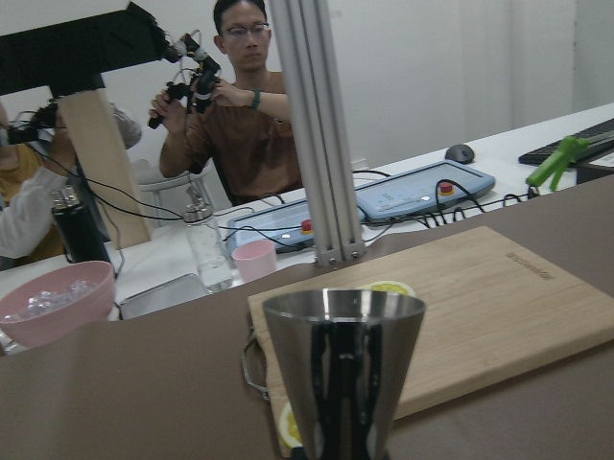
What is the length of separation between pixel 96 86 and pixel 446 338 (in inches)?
39.10

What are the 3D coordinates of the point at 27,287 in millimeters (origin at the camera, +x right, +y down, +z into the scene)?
(-512, 100, 813)

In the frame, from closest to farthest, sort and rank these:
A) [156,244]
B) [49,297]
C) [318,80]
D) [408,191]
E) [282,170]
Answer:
[318,80], [49,297], [408,191], [156,244], [282,170]

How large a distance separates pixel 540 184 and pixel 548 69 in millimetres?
1669

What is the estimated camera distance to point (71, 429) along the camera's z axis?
428 mm

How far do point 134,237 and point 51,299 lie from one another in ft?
1.29

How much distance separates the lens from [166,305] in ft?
2.48

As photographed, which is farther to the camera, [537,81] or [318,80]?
[537,81]

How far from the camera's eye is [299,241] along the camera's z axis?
90.9cm

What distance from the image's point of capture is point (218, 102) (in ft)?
4.11

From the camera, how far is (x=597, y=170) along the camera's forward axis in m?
0.84

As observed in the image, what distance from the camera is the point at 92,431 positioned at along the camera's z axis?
0.42 meters

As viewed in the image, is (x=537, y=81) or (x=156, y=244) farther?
(x=537, y=81)

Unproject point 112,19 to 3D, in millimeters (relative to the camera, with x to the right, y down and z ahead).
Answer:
(-434, -476, 992)

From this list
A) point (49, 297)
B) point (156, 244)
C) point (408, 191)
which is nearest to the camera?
point (49, 297)

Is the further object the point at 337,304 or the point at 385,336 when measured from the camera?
the point at 337,304

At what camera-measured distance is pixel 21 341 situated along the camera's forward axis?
70.3 centimetres

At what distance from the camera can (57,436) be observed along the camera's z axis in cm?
42.4

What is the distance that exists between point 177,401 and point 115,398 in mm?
74

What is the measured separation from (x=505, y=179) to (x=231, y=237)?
65.6cm

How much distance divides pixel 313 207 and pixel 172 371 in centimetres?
26.0

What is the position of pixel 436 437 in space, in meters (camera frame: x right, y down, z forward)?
(0.098, 0.156, 0.339)

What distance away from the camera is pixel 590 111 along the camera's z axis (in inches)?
57.04
